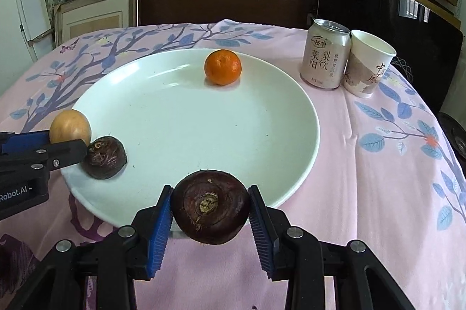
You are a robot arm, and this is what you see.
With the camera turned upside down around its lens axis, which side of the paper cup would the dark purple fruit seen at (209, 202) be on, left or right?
right
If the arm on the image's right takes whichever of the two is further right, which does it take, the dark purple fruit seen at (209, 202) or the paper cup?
the paper cup
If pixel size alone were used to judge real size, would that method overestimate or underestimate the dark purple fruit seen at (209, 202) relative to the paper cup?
overestimate
